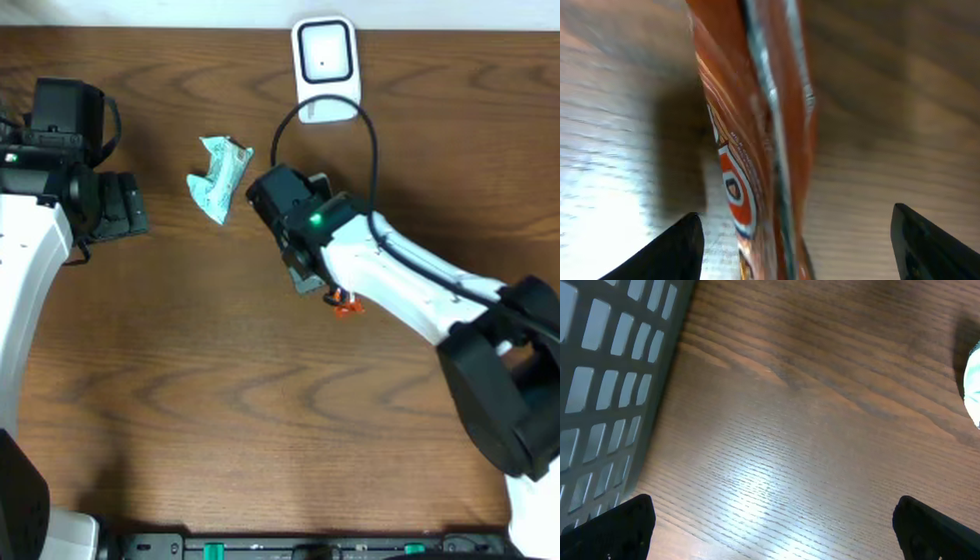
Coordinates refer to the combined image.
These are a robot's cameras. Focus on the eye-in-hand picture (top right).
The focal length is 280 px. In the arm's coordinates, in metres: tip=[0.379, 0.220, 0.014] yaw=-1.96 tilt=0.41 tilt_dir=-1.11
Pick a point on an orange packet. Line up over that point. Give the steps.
Orange packet: at (751, 141)
Going straight down, the gripper lands at: (774, 210)
Error right in the picture ≈ -0.012 m
Error up in the picture ≈ 0.032 m
Picture right, in the arm's axes = (cos(yaw), sin(yaw)) = (cos(-1.96), sin(-1.96)) = (-0.379, -0.925)
Picture up, in the arm's axes = (-sin(yaw), cos(yaw)) = (0.925, -0.379)
Move = error right × picture right + error up × picture up = -0.012 × (-0.379, -0.925) + 0.032 × (0.925, -0.379) = (0.034, -0.001) m
Target = tip + move = (0.379, 0.220) + (0.034, -0.001) = (0.413, 0.219) m
Distance to move = √(0.034² + (-0.001)²) = 0.034 m
Lined up already (within 0.02 m)? 0.034 ≥ 0.02, so no
